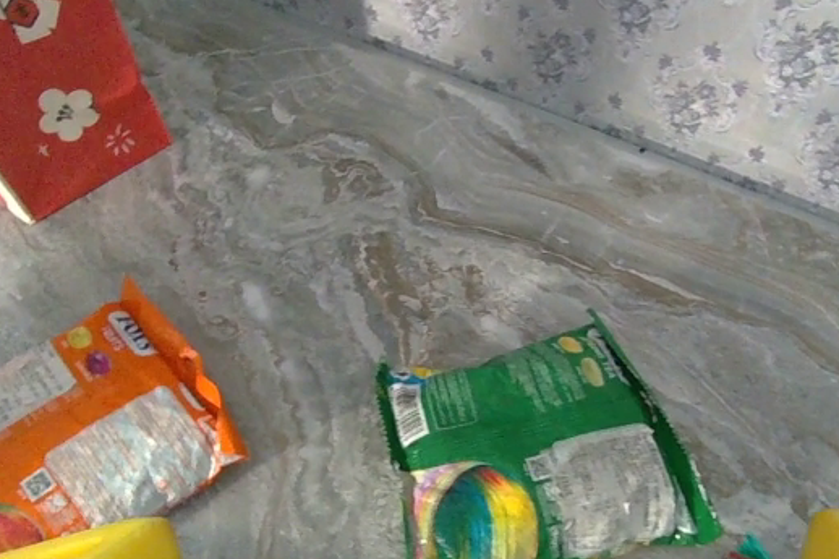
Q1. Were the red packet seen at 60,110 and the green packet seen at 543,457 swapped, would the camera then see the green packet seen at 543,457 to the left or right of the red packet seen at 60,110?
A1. left

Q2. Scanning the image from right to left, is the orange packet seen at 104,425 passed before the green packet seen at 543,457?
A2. no

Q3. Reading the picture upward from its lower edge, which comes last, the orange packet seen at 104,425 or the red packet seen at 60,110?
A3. the red packet

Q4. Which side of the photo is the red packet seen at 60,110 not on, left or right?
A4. right

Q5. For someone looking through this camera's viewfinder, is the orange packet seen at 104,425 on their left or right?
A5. left

